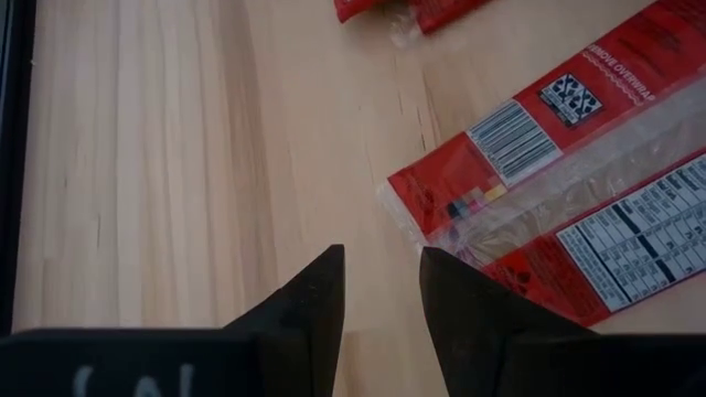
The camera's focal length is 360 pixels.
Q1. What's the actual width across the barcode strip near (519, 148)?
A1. About 0.026 meters

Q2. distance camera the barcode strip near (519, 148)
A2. About 0.158 meters

